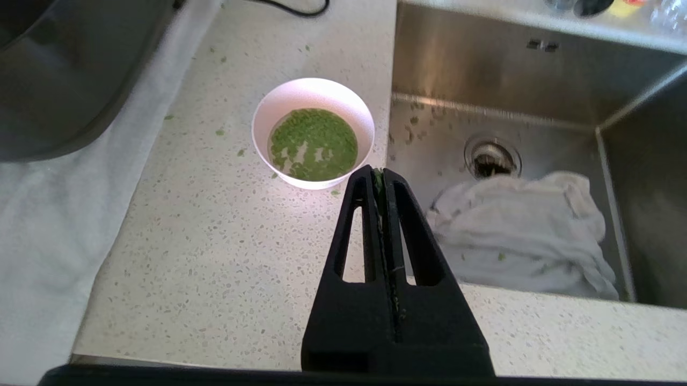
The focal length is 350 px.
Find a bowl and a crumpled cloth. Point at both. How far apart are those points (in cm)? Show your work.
Bowl: at (313, 101), depth ≈ 37.1 cm
Crumpled cloth: at (521, 230), depth ≈ 60.9 cm
Gap across the image ≈ 38.4 cm
Depth gap = 60.9 - 37.1 = 23.8 cm
Straight-line distance = sqrt(gap across the image^2 + depth gap^2) = sqrt(38.4^2 + 23.8^2) = 45.2 cm
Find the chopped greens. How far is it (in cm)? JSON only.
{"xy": [314, 141], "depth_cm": 37.3}
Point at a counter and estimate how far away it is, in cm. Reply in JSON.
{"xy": [225, 236], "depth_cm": 34.0}
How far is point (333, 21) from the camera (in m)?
0.46
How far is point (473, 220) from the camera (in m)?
0.58
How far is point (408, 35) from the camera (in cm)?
53.9
